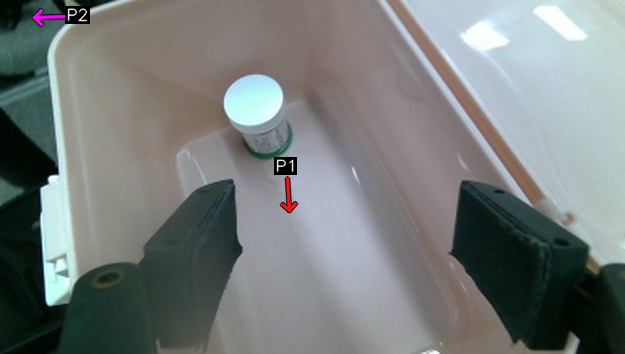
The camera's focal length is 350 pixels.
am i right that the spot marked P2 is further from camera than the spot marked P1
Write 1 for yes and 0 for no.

1

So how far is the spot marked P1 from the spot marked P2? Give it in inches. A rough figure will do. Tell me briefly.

Roughly 55 inches in a straight line.

